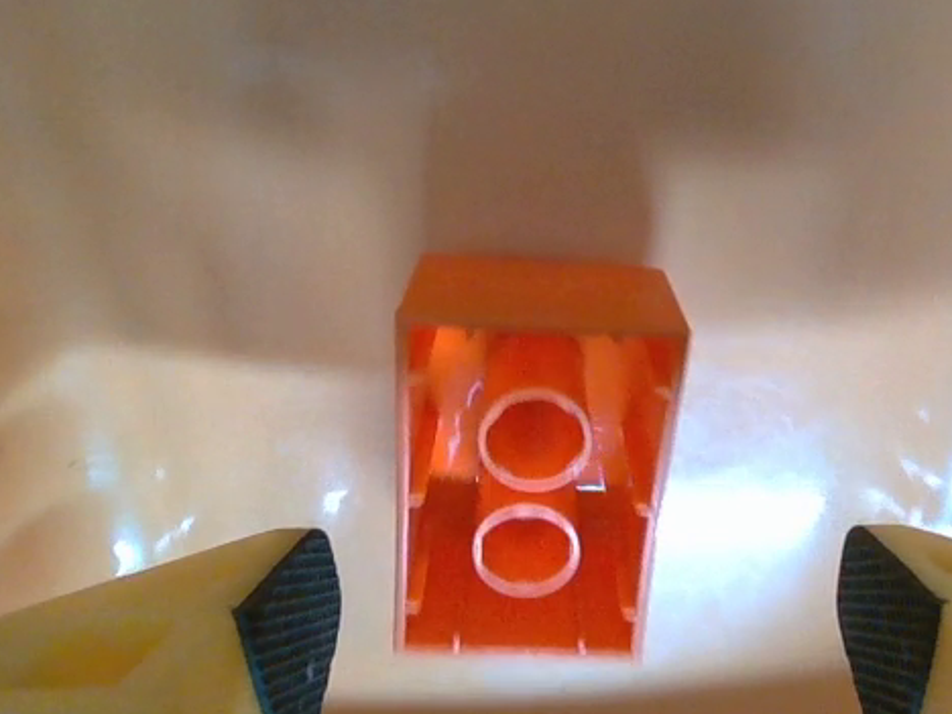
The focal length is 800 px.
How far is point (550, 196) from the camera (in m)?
0.10
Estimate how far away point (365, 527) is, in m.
0.12
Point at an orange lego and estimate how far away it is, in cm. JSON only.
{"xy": [540, 369], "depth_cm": 9.1}
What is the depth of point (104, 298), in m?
0.11
